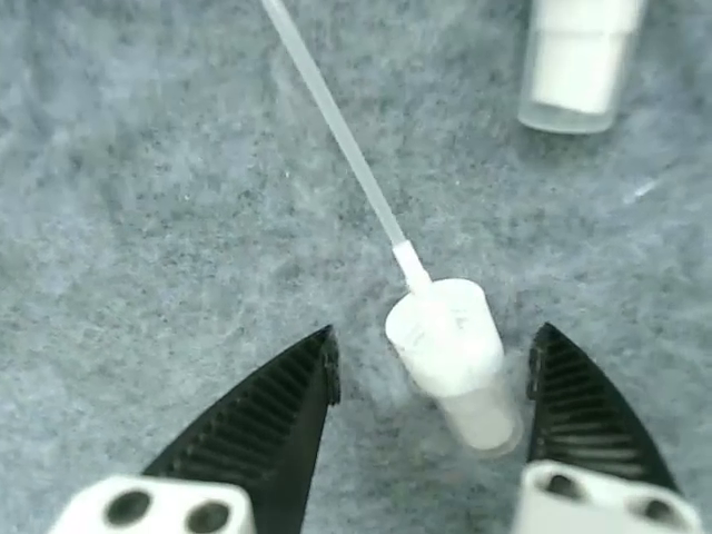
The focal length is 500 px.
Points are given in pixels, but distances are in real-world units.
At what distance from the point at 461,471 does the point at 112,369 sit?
0.334 ft

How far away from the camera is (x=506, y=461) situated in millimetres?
144

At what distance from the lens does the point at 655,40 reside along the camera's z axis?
9.8cm

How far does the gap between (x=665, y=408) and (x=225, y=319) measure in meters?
0.119

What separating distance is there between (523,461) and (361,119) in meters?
0.106

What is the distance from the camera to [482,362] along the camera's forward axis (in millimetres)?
113

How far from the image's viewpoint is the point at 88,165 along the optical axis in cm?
11.2

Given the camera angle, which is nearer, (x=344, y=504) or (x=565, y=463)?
(x=565, y=463)

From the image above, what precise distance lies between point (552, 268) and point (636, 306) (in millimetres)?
24

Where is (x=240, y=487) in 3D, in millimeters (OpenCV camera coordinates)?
(-19, 36, 82)

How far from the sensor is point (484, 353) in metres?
0.113

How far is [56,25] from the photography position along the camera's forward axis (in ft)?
0.330

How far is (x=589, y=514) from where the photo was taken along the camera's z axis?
71 millimetres

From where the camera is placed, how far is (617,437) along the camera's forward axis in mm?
85

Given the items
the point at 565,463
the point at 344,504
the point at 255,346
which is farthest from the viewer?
the point at 344,504

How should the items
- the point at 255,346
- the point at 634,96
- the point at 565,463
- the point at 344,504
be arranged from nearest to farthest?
the point at 565,463 < the point at 634,96 < the point at 255,346 < the point at 344,504

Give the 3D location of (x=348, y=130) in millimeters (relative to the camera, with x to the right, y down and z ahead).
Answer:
(-1, -29, 107)

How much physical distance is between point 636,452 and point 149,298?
10.9 cm

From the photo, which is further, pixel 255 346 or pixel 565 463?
pixel 255 346

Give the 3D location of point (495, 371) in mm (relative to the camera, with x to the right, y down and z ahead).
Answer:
(32, 24, 116)

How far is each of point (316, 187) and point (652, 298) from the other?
0.085 metres

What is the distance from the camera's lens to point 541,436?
0.088m

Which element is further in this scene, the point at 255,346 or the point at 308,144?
the point at 255,346
